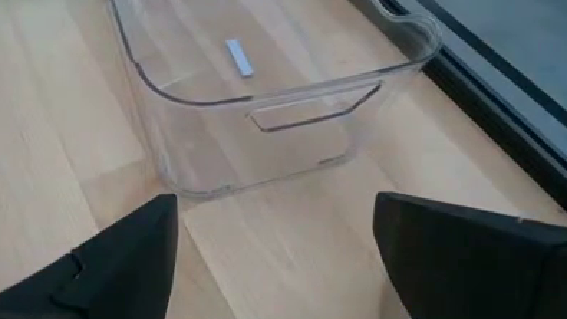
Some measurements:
Looking at this photo, what's the depth of the point at (30,35)?
=> 347 millimetres.
Looking at this photo, what's the depth of the point at (154,227)?
=> 84 millimetres.
Looking at this photo, what's the depth of the point at (236,15)?
=> 404 millimetres.
Looking at this photo, what's the depth of the point at (415,247)?
=> 91 millimetres.
Looking at this photo, what's the depth of the point at (373,137)?
=> 355 millimetres.
Looking at this photo, what's the depth of the point at (75,234)?
=> 268 millimetres.
The point at (109,59) is how far from the camera?
=> 348 millimetres.
